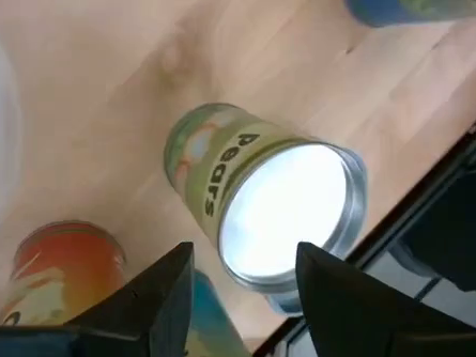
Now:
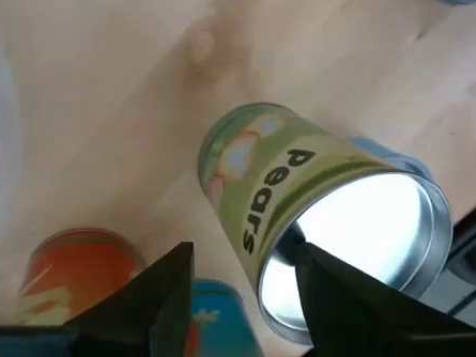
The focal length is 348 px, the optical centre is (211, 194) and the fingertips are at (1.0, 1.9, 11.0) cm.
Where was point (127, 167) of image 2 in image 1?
[106, 164]
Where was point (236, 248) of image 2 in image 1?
[199, 221]
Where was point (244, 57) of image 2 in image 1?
[206, 66]
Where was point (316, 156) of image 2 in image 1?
[259, 137]
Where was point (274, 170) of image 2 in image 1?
[228, 150]
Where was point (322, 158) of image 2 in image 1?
[264, 138]
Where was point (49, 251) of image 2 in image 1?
[37, 242]
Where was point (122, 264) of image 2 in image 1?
[105, 249]
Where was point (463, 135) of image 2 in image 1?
[389, 133]
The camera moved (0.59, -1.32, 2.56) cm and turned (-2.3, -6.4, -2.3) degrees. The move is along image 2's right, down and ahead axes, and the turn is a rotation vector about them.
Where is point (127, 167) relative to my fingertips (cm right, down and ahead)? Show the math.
Match in image 1: (106, 164)
Lens distortion: small
With the camera's turn undone = (106, 164) rotated by (2.3, 6.4, 2.3) degrees = (148, 148)
Parallax in x = 148 - 127 = 21 px
Pixels from centre = 148 - 211 = -63 px
Depth = (focal length * move right - pixels from centre * move ahead) / parallax = (348 * 0.59 - (-63) * 2.56) / 21 = (205.32 - (-161.28)) / 21 = 366.6 / 21 = 17.5 cm
Right of the camera = (x - centre x) * depth / focal length = (127 - 211) * 17.5 / 348 = -4.2 cm
Down from the camera = (y - centre y) * depth / focal length = (167 - 194) * 17.5 / 348 = -1.4 cm
From the fingertips = (right, down, depth) - fingertips = (-4.2, -1.4, 17.5) - (1.0, 1.9, 11.0) = (-5.2, -3.3, 6.5) cm
Between the fingers? no
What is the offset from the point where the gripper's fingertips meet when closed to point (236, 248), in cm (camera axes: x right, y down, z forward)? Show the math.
Match in image 1: (199, 221)
Lens distortion: small
With the camera's turn undone = (199, 221) rotated by (2.3, 6.4, 2.3) degrees = (237, 207)
Parallax in y = 207 - 248 = -41 px
Pixels from centre = 207 - 194 = 13 px
Depth = (focal length * move down - pixels from centre * move ahead) / parallax = (348 * (-1.32) - 13 * 2.56) / (-41) = (-459.36 - 33.28) / (-41) = -492.64 / (-41) = 12.0 cm
Right of the camera = (x - centre x) * depth / focal length = (236 - 211) * 12.0 / 348 = 0.9 cm
Down from the camera = (y - centre y) * depth / focal length = (248 - 194) * 12.0 / 348 = 1.9 cm
From the fingertips = (right, down, depth) - fingertips = (0.9, 1.9, 12.0) - (1.0, 1.9, 11.0) = (-0.1, 0.0, 1.0) cm
Between the fingers? maybe
